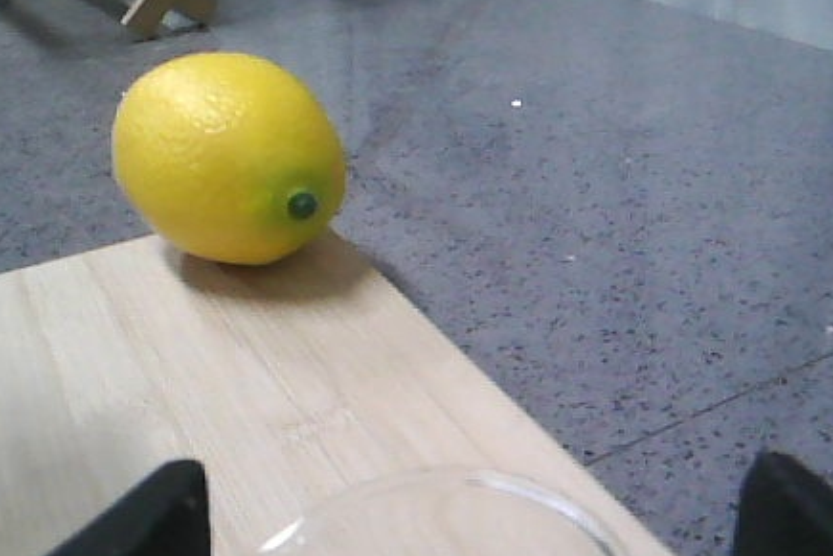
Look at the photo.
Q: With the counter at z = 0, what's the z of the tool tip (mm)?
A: 81 mm
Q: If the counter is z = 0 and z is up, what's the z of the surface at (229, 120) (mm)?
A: 74 mm
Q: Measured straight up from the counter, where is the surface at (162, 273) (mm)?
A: 20 mm
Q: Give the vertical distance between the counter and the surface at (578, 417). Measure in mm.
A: 0 mm
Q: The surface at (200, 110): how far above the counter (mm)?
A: 76 mm
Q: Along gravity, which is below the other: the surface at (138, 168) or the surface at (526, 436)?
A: the surface at (526, 436)
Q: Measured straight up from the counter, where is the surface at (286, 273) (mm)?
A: 19 mm
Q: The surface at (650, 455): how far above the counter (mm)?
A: 0 mm
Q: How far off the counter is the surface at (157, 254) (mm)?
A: 20 mm
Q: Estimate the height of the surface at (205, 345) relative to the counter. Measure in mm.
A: 19 mm
